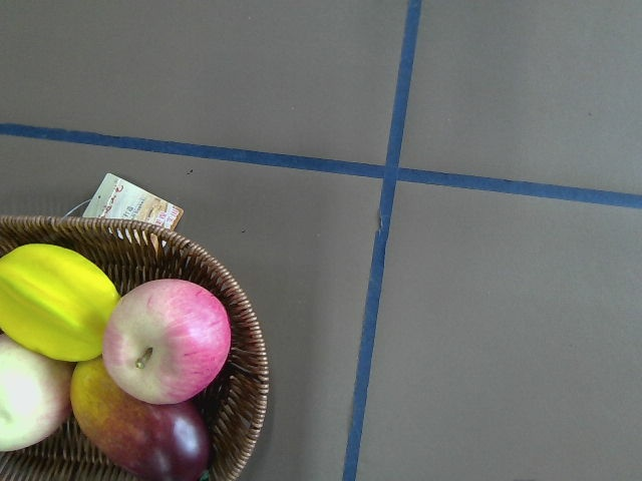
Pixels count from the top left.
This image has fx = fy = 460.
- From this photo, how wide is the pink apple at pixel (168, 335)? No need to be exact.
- 79 mm
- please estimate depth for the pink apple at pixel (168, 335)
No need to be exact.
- 287 mm
